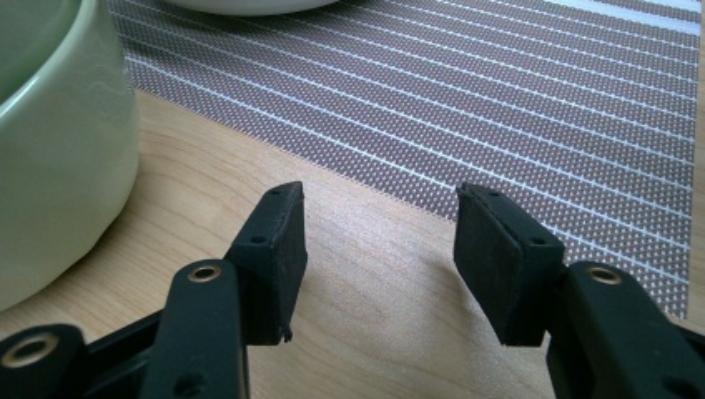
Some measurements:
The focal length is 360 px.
Input: Checking: how far is pixel 343,368 from my camera right now? Write numbers in words.
Output: Ten centimetres
Input: Which one is more distant from the lens: pixel 157,170 or the green bowl located at 52,167?
Output: Pixel 157,170
Input: Of pixel 255,192 and pixel 100,155, which is a longer way from the camera?
Output: Pixel 255,192
Input: Is distance camera to pixel 399,82 smaller than 27 centimetres?
Output: Yes
Input: Quick one: depth of pixel 379,15? Write numbers in words.
Output: Nineteen centimetres
Input: Distance of pixel 255,192 relative to the green bowl located at 52,167? Write numbers in words.
Output: Six centimetres
